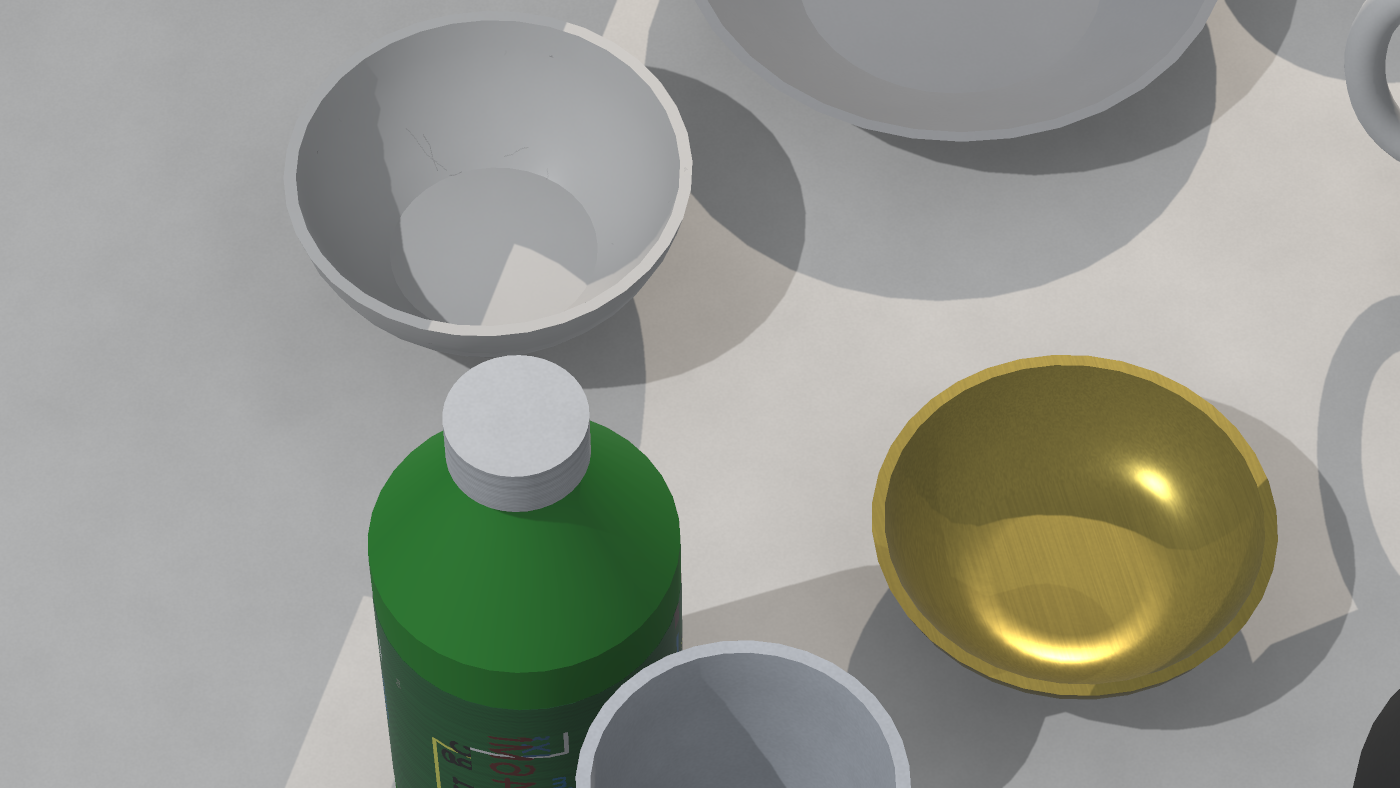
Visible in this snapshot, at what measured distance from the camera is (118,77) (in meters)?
1.16

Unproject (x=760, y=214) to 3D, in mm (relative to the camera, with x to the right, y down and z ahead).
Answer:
(15, -45, 1134)

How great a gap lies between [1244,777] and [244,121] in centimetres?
31.0

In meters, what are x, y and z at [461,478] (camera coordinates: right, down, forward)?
(-0.049, 0.017, 0.917)

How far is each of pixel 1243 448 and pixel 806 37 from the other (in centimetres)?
17.4

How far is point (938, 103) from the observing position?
1144 mm

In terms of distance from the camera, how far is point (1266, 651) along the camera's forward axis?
1061 millimetres

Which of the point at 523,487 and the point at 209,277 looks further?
the point at 209,277

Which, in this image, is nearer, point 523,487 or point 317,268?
point 523,487

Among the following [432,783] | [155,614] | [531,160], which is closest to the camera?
[432,783]

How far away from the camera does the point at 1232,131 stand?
3.768 ft

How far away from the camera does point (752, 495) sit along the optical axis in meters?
1.09

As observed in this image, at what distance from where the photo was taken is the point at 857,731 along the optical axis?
3.052 ft

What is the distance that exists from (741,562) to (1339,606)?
142 mm

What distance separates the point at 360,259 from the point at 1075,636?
0.20m

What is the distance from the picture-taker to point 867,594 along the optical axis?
107.0cm

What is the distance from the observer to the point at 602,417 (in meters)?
1.10
